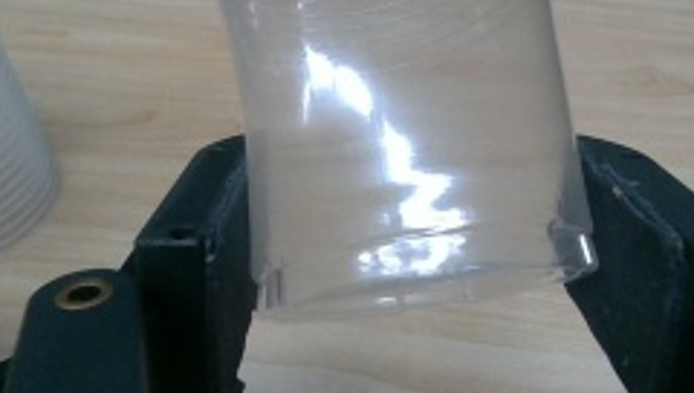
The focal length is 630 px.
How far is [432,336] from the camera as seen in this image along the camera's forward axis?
21.0cm

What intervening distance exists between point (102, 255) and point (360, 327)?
0.099 meters

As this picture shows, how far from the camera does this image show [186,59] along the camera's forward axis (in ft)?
1.052

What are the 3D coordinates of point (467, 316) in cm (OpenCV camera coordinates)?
(4.1, 4.0, 21.5)

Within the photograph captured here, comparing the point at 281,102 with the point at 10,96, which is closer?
the point at 281,102

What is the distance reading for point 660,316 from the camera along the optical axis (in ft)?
0.250

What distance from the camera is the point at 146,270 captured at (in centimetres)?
7.2

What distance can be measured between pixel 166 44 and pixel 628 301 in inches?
11.61

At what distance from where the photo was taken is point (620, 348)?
8.7 cm

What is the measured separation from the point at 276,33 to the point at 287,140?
0.014 metres

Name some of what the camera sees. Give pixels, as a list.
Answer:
- single clear cup [397, 85]

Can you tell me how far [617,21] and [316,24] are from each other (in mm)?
316

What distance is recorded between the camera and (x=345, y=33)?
0.078 metres

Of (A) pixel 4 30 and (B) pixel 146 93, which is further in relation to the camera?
(A) pixel 4 30

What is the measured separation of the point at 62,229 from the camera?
241mm

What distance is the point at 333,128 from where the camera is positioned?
0.261 ft

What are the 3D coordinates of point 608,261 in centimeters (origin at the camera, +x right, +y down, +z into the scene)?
(3.7, 0.9, 8.8)
